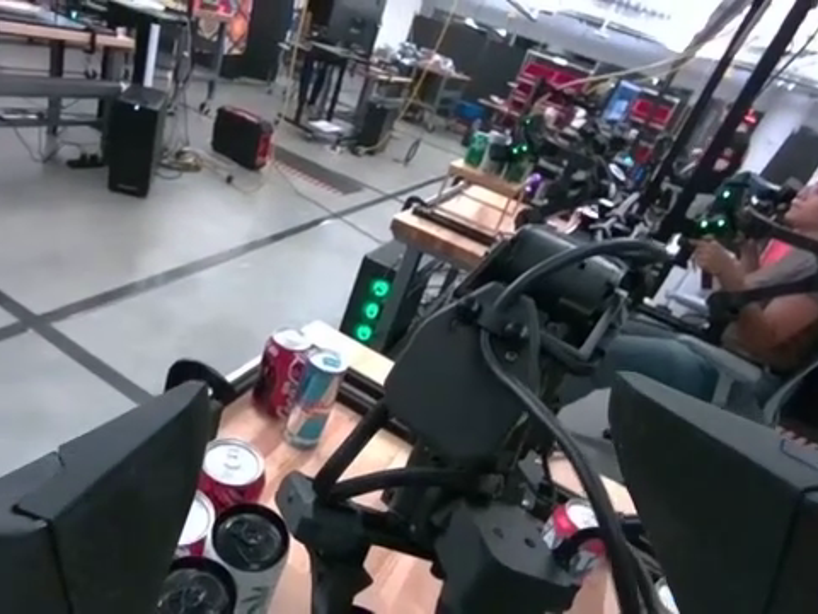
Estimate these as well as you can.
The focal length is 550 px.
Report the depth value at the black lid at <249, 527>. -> It's about 15 inches away.
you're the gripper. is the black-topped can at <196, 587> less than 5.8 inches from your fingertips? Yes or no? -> No.
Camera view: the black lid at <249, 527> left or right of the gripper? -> Left for the black lid at <249, 527>.
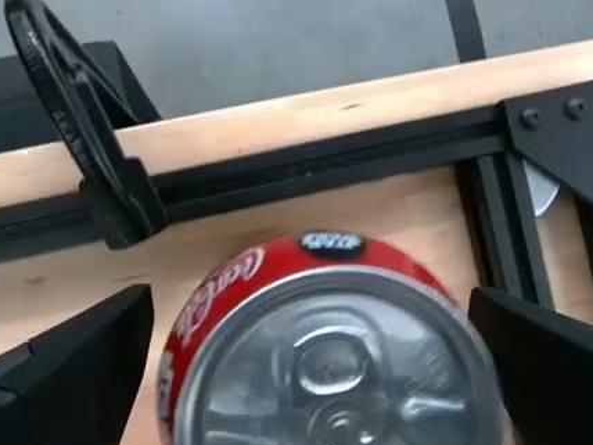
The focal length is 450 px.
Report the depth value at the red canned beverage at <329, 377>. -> It's about 3 inches away.
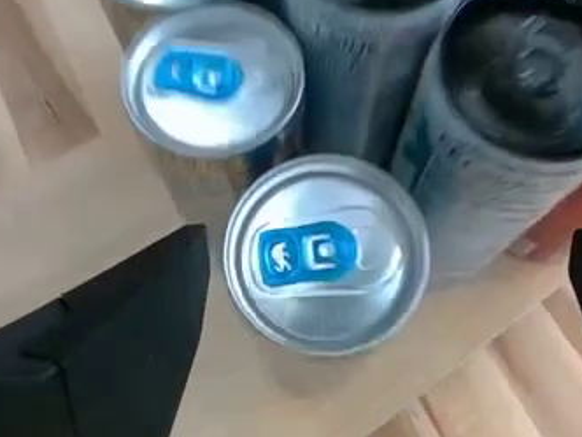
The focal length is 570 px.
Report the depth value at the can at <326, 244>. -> It's about 6 inches away.
